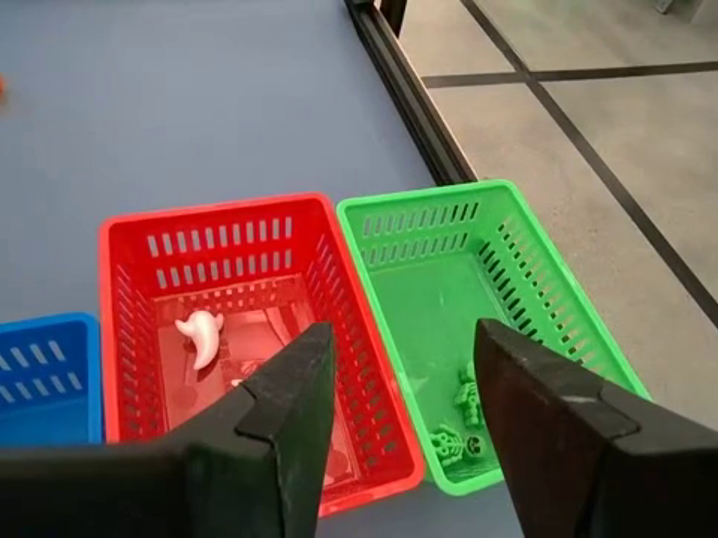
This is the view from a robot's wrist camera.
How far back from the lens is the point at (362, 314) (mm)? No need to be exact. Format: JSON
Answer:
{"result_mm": 225}
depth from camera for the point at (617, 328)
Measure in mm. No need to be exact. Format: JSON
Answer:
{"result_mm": 1357}
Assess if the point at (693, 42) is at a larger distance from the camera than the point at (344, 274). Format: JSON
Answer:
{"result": true}
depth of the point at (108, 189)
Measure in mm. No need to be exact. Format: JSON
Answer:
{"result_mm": 314}
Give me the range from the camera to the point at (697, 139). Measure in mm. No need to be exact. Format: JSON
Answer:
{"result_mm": 1972}
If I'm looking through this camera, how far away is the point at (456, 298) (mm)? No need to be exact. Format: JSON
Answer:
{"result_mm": 304}
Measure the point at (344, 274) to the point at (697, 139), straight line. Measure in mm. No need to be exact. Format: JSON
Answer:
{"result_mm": 2277}
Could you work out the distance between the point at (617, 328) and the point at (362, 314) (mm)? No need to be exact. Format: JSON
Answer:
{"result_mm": 1347}
